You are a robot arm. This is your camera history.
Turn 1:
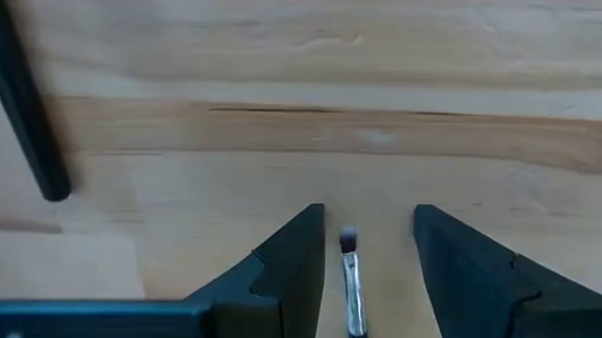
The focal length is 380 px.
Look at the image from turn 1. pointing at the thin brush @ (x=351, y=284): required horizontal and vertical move 0.8 centimetres to the left, 2.1 centimetres down
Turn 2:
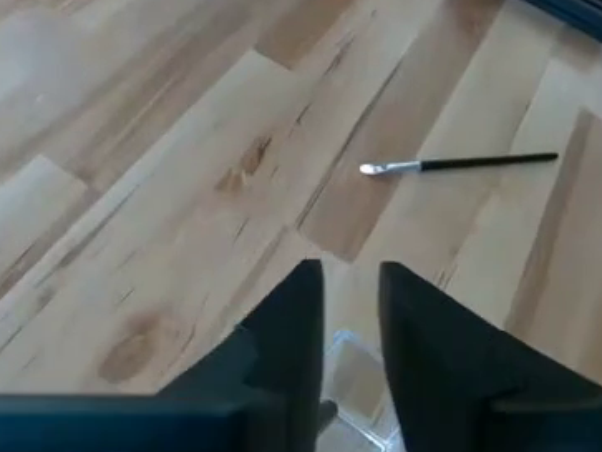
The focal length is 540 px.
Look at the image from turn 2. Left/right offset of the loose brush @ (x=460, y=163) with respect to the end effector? 8.6 centimetres to the right
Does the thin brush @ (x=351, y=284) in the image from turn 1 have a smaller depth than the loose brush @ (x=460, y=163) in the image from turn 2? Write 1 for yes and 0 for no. 1
